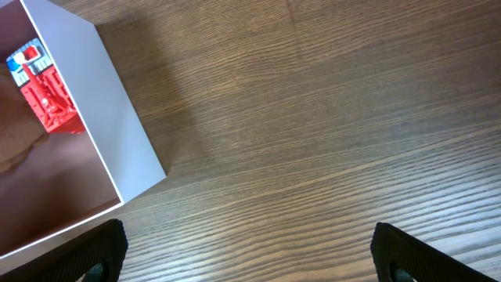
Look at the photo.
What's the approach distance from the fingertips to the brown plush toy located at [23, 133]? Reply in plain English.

Along the tool axis, the brown plush toy located at [23, 133] sits beyond the tool tip by 0.157 m.

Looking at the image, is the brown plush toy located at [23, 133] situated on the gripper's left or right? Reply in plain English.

To bring the tool in line with the brown plush toy located at [23, 133], nudge it left.

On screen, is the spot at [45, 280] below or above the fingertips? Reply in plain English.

The spot at [45, 280] appears below the fingertips in the picture.

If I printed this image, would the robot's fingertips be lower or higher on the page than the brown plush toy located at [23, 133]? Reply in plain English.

The robot's fingertips are lower in the image.

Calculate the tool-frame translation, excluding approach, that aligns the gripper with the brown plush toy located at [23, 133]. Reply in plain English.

To line the gripper up with the brown plush toy located at [23, 133] in its own frame, it should move 0.225 m left and 0.027 m down.

